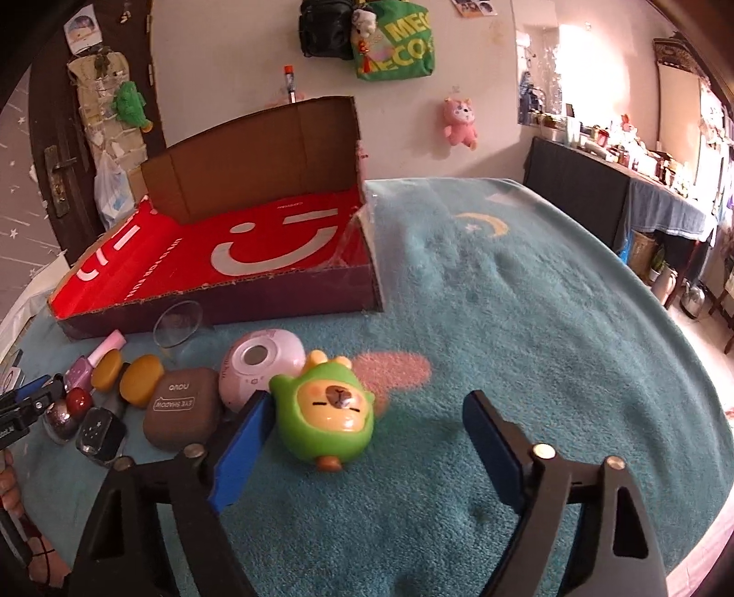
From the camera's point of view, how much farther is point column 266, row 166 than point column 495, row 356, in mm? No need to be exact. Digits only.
184

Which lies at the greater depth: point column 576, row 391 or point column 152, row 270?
point column 152, row 270

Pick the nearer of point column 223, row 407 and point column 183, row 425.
point column 183, row 425

